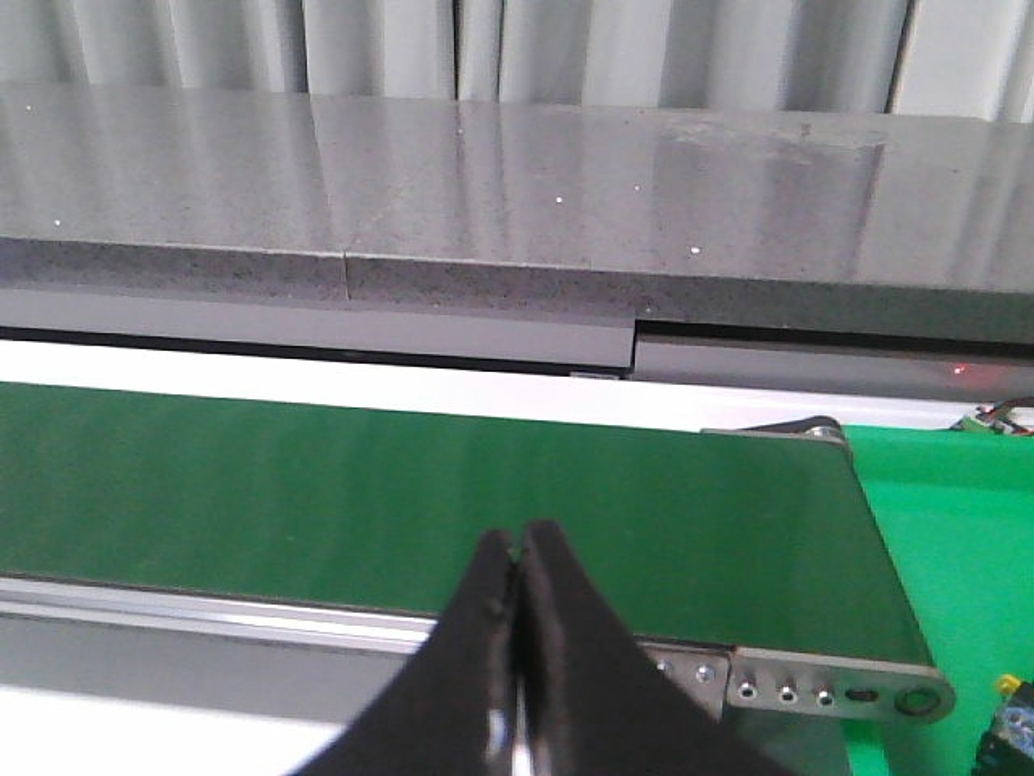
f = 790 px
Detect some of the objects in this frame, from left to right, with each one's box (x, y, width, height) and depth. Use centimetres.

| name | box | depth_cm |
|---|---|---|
| dark green board | [0, 383, 929, 280] | 35.6 |
| bright green panel | [848, 427, 186, 349] | 47.2 |

